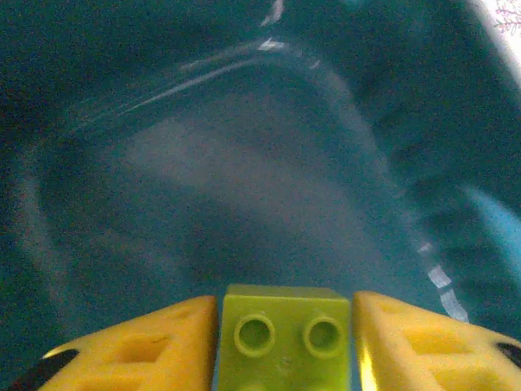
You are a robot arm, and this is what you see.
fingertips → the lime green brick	16 mm
